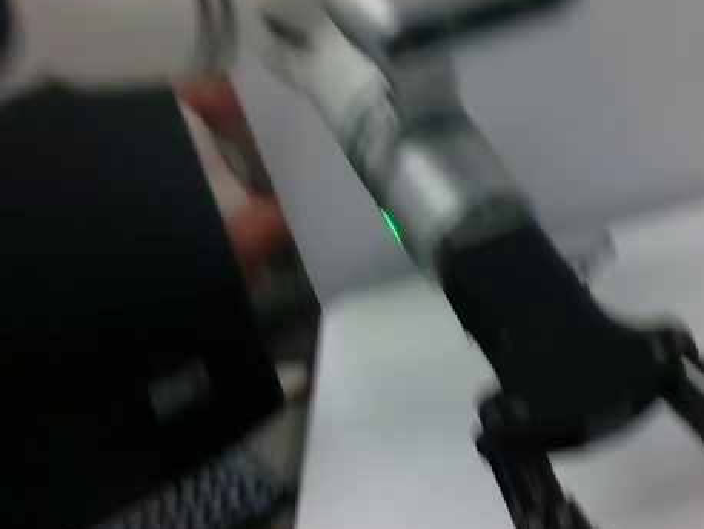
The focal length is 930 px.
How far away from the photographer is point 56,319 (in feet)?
2.274

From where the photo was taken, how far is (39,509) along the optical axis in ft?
2.497

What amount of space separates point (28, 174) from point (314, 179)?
0.229 meters

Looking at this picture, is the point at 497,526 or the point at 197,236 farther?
the point at 197,236

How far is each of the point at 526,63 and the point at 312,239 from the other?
234mm

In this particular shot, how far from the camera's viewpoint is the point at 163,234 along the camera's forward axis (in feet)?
2.331

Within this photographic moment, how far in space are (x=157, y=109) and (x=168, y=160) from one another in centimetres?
3.9

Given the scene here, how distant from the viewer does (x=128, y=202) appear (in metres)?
0.685

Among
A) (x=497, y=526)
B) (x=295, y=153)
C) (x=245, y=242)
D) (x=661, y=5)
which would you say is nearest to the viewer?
(x=497, y=526)

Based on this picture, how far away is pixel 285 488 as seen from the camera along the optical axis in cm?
86.9

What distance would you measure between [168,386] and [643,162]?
42.1 centimetres

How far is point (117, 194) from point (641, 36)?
1.293 ft

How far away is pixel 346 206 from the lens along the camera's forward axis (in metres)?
0.785

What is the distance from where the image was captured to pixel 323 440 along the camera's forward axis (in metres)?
0.615

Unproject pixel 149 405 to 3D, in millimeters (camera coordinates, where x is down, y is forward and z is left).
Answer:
(115, 766, 164)

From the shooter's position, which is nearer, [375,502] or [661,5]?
[375,502]

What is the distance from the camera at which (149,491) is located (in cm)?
80.7

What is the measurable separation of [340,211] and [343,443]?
0.803ft

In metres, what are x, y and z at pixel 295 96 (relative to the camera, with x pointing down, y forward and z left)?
(-0.132, 0.741, 0.044)

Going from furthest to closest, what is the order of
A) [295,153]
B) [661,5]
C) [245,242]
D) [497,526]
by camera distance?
[245,242]
[295,153]
[661,5]
[497,526]

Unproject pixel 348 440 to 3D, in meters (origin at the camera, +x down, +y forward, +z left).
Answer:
(0.115, 0.606, 0.003)

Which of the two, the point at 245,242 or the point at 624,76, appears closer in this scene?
the point at 624,76

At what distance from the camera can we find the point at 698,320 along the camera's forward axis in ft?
1.939
